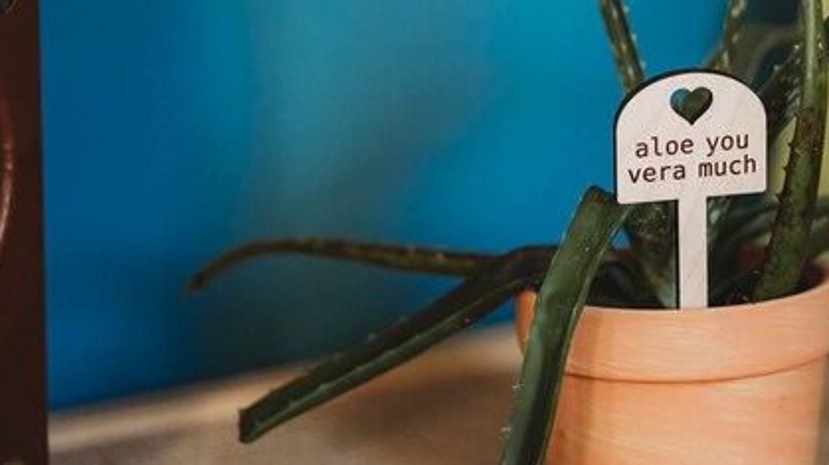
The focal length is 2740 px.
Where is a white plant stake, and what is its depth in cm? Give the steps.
Position in the image: (689, 155)
Edge pixels: (685, 309), (693, 70)
Span in pixels = √((693 - 685)² + (309 - 70)²) = 239 px
Actual span ≈ 7.2 cm
Depth = focal length × actual span / span in pixels = 2740 × 7.2 / 239 = 82.5 cm
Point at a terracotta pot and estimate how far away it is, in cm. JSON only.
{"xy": [689, 432], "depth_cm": 83.8}
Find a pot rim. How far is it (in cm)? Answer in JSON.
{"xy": [701, 335], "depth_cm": 82.8}
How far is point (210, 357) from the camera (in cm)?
100.8
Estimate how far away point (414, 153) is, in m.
1.05
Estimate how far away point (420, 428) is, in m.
0.99
